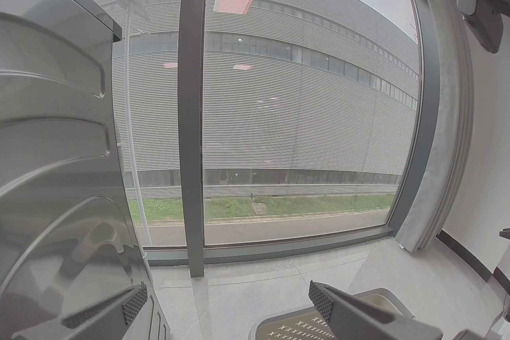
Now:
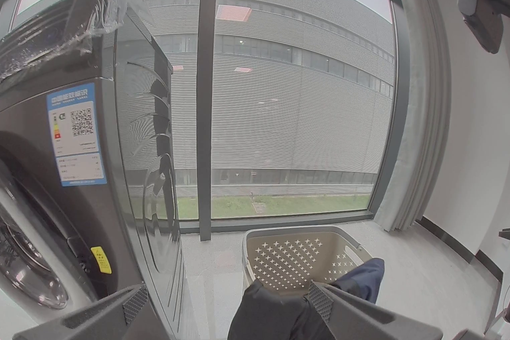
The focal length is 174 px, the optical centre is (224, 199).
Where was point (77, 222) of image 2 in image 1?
out of view
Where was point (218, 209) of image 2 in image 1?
[214, 234]
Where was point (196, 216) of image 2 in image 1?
[183, 243]
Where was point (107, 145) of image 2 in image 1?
out of view
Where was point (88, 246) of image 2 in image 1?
out of view
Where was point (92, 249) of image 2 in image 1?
out of view
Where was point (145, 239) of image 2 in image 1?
out of view
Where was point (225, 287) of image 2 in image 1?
out of view
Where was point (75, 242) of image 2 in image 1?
out of view
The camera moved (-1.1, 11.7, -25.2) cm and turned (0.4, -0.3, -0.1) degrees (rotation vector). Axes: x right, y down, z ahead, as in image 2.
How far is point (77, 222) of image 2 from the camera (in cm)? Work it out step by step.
In image 1: out of view, so can't triangulate
Depth ≈ 19.1 cm
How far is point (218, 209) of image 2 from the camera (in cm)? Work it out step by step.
In image 1: (214, 234)
Lens distortion: small
Corrected for the turn = (214, 234) rotated by (-0.4, 0.3, 0.1) degrees = (215, 235)
Parallax in y = 235 - 209 = 26 px
Pixels from centre = 235 - 199 = 36 px
Depth = (focal length × move down - pixels from centre × move ahead) / parallax = (174 × 11.7 - 36 × (-25.2)) / 26 = (2035.8 - (-907.2)) / 26 = 2943 / 26 = 113.2 cm
